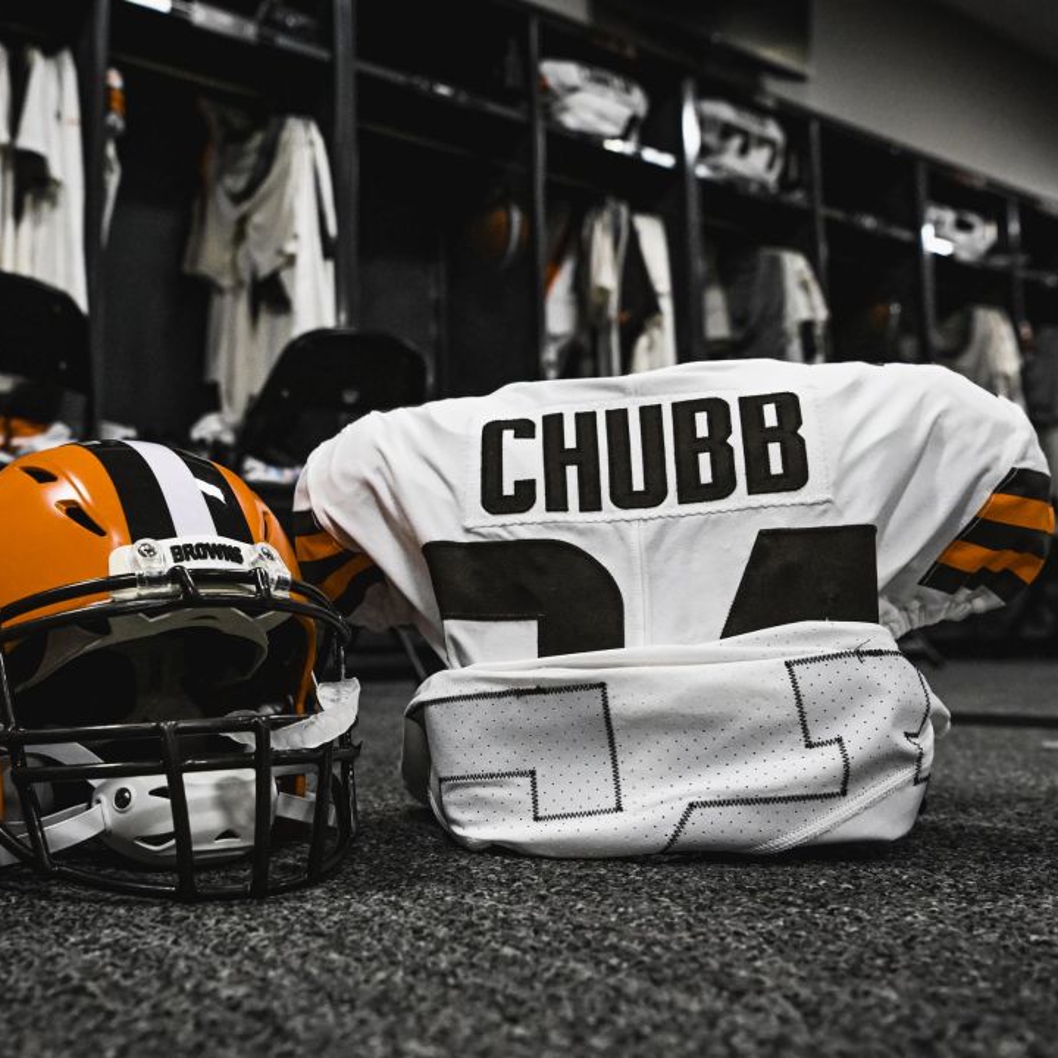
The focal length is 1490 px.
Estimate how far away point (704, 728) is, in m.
0.909
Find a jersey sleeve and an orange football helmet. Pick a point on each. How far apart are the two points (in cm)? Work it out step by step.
Jersey sleeve: pixel (986, 516), depth ~ 93.6 cm
Orange football helmet: pixel (125, 682), depth ~ 94.4 cm
Gap in the image plane ~ 55.2 cm
Depth gap = 94.4 - 93.6 = 0.8 cm
Total distance = sqrt(gap in the image plane**2 + depth gap**2) = sqrt(55.2**2 + 0.8**2) = 55.2 cm
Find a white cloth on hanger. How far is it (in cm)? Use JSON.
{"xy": [262, 249], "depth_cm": 301.4}
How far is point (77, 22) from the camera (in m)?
2.797
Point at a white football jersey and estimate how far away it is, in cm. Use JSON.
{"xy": [678, 591], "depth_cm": 94.1}
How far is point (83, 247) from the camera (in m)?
2.715
